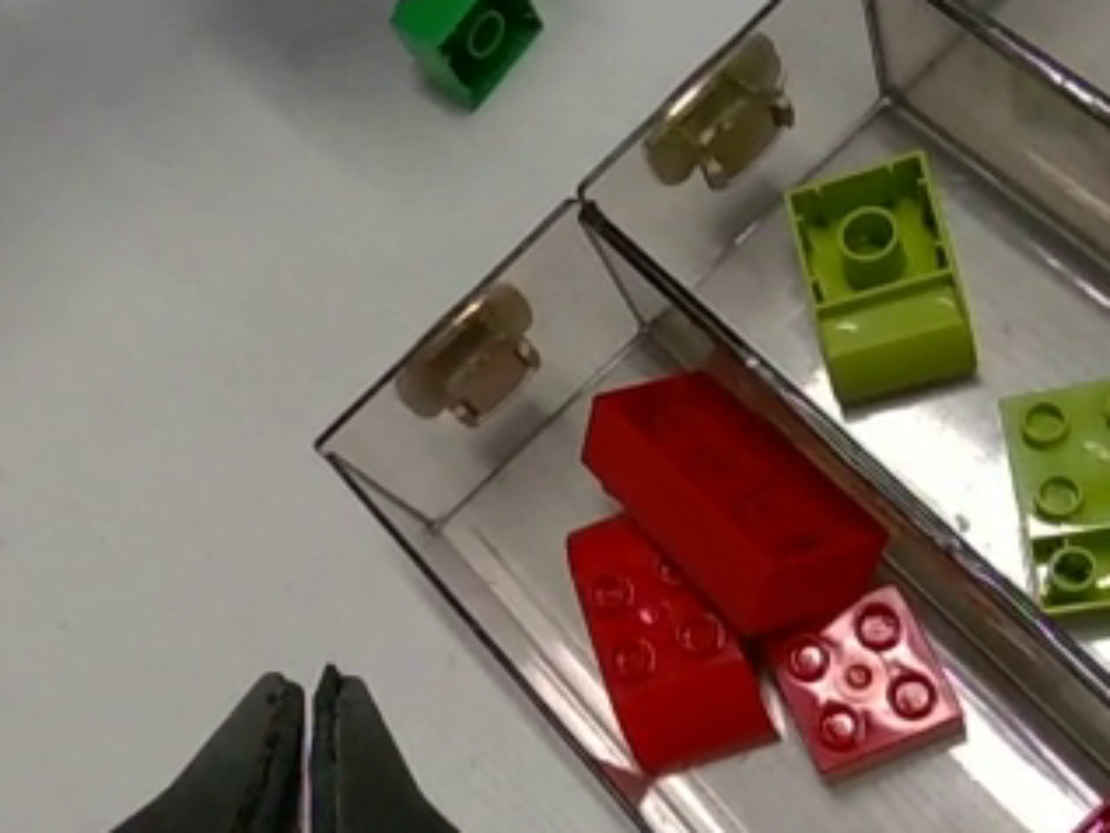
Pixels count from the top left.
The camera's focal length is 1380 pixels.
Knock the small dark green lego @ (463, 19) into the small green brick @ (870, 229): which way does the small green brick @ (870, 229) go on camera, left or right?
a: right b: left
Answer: a
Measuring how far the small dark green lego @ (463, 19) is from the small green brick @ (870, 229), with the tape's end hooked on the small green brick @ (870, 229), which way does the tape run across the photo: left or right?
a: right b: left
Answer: b
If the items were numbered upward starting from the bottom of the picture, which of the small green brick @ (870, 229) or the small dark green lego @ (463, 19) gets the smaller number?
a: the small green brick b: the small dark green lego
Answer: a
